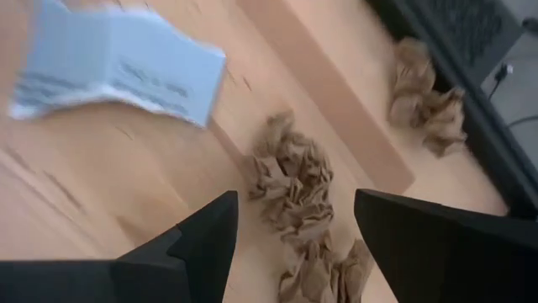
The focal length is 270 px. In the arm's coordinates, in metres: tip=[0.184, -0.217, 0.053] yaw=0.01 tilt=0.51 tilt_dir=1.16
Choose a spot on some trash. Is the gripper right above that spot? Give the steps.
Trash: at (111, 54)
Where the gripper would land: (267, 194)
Gap right in the image ~ -0.086 m
Gap up in the image ~ 0.074 m
Image right, in the arm's axes = (cos(yaw), sin(yaw)) = (cos(0.01), sin(0.01)) = (1.000, 0.010)
Image up, in the arm's axes = (-sin(yaw), cos(yaw)) = (-0.010, 1.000)
Move = gap right * image right + gap up * image up = -0.086 * (1.000, 0.010) + 0.074 * (-0.010, 1.000) = (-0.087, 0.073) m
Target = tip + move = (0.184, -0.217) + (-0.087, 0.073) = (0.097, -0.144) m
Distance to move = sqrt((-0.087)**2 + 0.073**2) = 0.114 m
Lined up (within 0.02 m)? 0.114 >= 0.02, so no
